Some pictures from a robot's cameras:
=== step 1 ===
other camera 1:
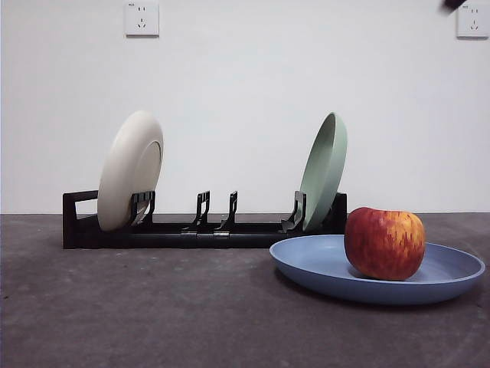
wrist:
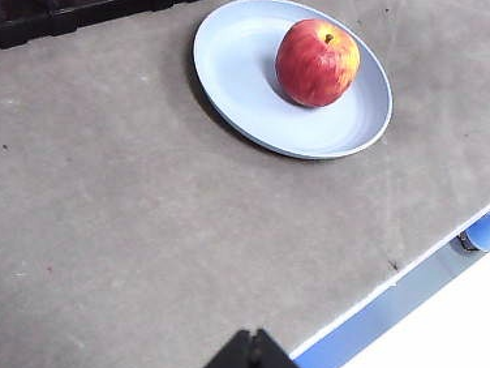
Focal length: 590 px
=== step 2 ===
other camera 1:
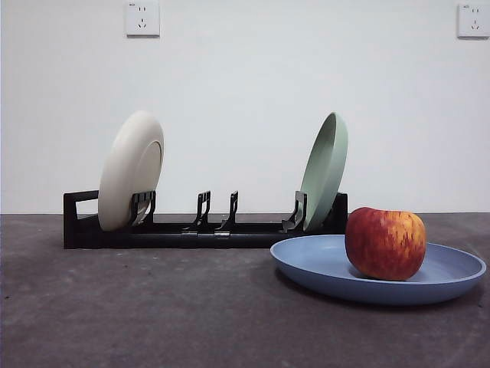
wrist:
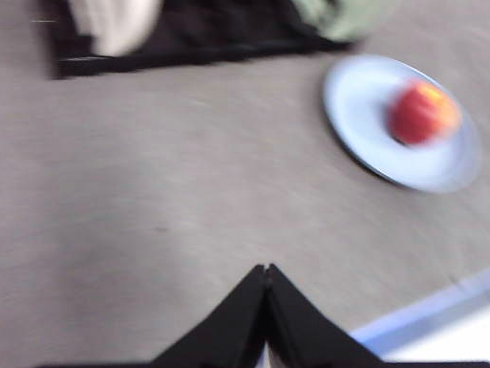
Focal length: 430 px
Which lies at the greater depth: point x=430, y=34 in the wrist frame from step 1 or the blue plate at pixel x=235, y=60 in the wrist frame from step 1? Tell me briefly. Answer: That would be point x=430, y=34 in the wrist frame from step 1.
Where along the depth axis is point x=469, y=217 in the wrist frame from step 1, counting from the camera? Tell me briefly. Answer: 54.8 centimetres from the camera.
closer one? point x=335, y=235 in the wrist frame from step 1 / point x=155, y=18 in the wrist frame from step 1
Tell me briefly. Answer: Point x=335, y=235 in the wrist frame from step 1.
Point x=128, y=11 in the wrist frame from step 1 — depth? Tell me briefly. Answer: Roughly 56.9 centimetres from the viewpoint.
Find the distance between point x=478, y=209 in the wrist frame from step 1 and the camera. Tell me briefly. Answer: That's 55.7 centimetres.
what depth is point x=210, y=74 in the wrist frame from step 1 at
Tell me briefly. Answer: The depth is 54.7 centimetres.
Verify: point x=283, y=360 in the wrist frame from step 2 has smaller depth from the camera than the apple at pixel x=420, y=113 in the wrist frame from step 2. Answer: Yep
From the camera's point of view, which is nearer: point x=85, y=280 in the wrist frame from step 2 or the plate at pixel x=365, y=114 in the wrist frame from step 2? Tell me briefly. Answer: The nearer one is point x=85, y=280 in the wrist frame from step 2.
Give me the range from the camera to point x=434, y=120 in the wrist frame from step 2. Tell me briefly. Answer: The camera is 50.1 centimetres from point x=434, y=120 in the wrist frame from step 2.
